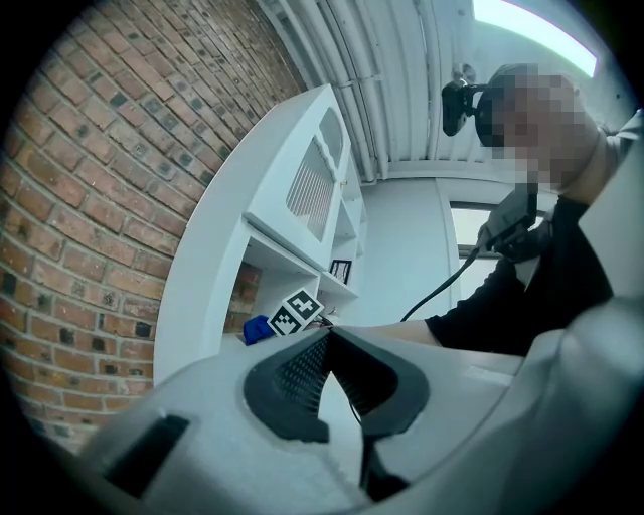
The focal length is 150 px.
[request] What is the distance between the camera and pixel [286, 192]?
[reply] 0.266 m.
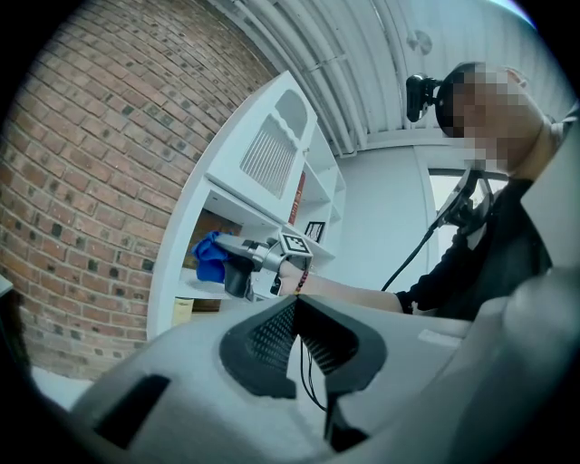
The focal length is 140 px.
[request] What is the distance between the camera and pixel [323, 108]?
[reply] 1.084 m.
